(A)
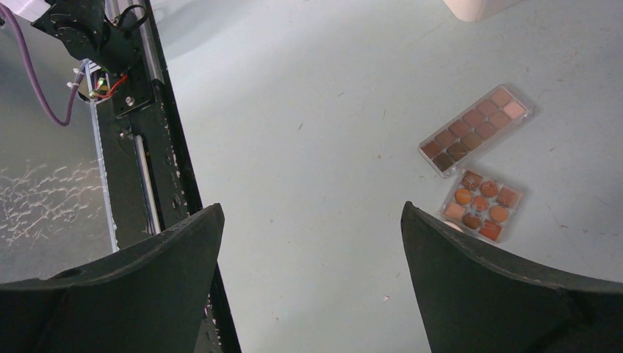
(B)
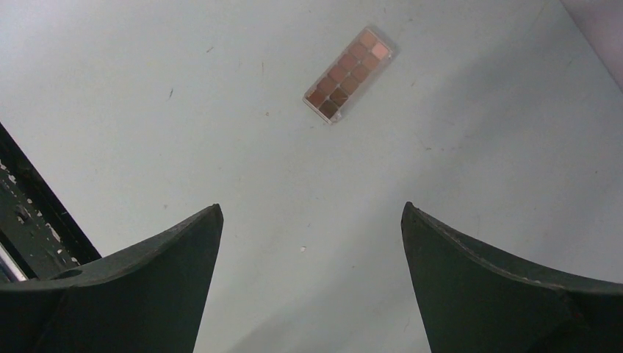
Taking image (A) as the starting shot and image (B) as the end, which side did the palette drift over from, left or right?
right
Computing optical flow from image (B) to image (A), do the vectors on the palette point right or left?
right
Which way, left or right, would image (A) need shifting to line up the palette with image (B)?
left
